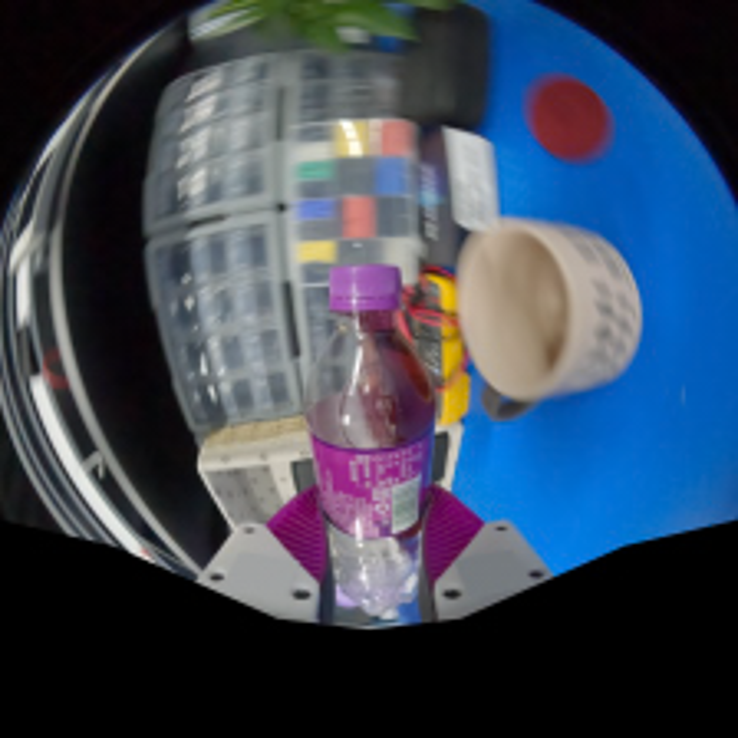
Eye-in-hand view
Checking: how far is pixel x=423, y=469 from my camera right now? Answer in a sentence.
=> Seen from the camera, pixel x=423, y=469 lies at a depth of 107 mm.
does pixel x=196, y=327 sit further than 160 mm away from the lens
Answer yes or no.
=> yes
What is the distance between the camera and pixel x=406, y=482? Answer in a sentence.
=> As far as I can tell, pixel x=406, y=482 is 103 mm from the camera.
